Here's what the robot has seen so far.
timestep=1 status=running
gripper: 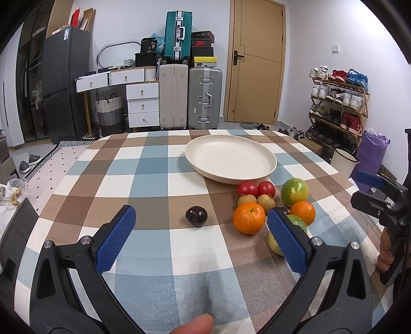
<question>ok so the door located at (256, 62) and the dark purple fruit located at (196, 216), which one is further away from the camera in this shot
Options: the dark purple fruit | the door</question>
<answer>the door</answer>
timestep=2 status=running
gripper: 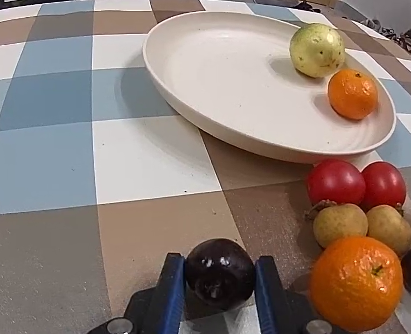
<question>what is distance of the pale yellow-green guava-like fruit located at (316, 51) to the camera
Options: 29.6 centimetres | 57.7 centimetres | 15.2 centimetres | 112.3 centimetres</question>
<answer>29.6 centimetres</answer>
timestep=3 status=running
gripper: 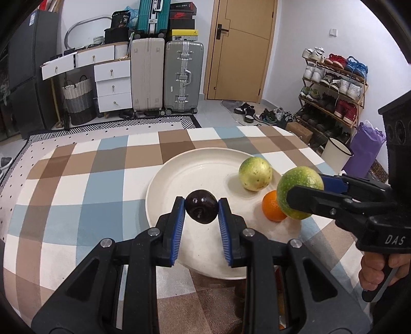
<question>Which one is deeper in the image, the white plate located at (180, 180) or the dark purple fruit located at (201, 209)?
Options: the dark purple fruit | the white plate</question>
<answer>the white plate</answer>
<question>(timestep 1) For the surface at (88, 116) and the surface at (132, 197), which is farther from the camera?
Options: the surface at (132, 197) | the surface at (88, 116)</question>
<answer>the surface at (88, 116)</answer>
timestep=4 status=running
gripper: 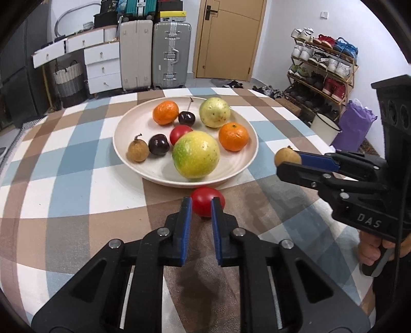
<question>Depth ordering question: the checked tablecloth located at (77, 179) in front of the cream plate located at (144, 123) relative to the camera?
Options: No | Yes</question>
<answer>Yes</answer>
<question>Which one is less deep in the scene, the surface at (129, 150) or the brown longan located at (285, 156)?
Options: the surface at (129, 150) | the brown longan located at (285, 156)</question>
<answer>the brown longan located at (285, 156)</answer>
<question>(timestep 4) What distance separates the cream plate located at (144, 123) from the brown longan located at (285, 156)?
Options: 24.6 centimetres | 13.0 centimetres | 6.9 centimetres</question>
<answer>24.6 centimetres</answer>
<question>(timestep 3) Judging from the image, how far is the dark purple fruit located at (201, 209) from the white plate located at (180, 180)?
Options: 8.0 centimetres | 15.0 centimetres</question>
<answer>15.0 centimetres</answer>
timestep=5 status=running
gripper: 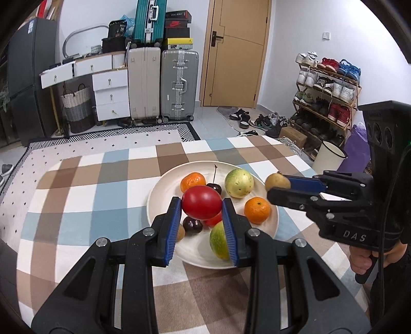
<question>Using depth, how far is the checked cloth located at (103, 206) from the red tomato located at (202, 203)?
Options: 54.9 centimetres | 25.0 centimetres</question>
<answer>25.0 centimetres</answer>
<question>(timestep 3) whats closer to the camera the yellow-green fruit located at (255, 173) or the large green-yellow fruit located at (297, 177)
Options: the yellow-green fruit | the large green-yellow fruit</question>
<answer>the large green-yellow fruit</answer>
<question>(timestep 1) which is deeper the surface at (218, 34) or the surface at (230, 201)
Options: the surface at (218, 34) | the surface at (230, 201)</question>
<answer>the surface at (218, 34)</answer>
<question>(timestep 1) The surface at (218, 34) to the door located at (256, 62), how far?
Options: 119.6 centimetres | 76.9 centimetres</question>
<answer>76.9 centimetres</answer>
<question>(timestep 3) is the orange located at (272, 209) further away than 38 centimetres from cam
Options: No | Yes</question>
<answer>No</answer>
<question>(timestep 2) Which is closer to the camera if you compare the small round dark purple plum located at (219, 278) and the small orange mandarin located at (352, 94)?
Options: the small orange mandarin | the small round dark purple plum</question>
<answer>the small round dark purple plum</answer>
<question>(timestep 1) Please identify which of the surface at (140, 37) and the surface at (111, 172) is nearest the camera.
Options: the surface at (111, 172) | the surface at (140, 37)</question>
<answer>the surface at (111, 172)</answer>
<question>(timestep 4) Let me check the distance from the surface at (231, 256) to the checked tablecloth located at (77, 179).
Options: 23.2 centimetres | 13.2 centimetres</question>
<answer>23.2 centimetres</answer>
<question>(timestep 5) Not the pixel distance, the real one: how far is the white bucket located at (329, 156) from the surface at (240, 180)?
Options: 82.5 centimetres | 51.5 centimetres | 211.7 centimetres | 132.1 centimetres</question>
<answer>132.1 centimetres</answer>
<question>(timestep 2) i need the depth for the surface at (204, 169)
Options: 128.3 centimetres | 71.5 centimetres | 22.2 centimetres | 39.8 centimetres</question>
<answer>22.2 centimetres</answer>
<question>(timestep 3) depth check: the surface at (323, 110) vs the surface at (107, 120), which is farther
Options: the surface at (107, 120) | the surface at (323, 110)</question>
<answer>the surface at (107, 120)</answer>
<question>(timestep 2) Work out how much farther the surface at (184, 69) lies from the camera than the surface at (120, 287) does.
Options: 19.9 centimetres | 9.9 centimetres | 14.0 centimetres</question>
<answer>14.0 centimetres</answer>
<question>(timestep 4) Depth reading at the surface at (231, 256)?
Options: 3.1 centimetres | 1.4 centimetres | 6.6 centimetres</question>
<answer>6.6 centimetres</answer>
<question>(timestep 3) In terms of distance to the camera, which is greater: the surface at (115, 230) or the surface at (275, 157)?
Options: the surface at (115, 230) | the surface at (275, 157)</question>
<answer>the surface at (275, 157)</answer>
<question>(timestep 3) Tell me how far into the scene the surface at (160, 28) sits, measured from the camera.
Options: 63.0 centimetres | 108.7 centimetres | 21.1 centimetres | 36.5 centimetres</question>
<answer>108.7 centimetres</answer>
